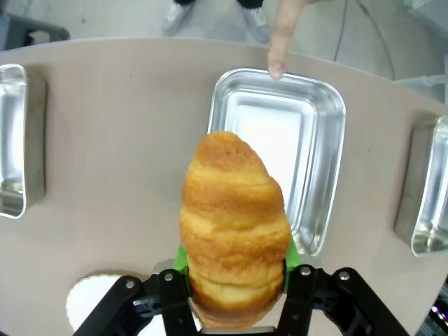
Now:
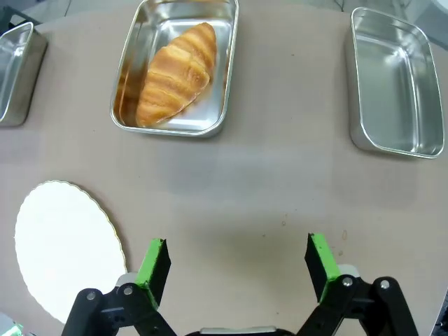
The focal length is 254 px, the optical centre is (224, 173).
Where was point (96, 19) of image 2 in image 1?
[120, 57]
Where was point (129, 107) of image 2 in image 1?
hidden
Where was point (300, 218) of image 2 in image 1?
hidden
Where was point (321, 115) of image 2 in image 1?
[378, 207]
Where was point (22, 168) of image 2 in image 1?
[57, 247]
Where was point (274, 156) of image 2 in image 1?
[337, 245]
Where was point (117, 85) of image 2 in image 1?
hidden
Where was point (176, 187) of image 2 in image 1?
hidden
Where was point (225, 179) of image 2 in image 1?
hidden
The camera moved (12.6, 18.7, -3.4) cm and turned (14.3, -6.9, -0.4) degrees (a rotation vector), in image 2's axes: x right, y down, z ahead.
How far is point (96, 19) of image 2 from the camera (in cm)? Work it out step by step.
In image 1: (120, 57)
Lens distortion: too large to triangulate
Estimated depth ≈ 32.7 cm
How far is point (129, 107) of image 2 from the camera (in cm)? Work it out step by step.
In image 1: hidden, so can't triangulate
Estimated depth ≈ 28.1 cm
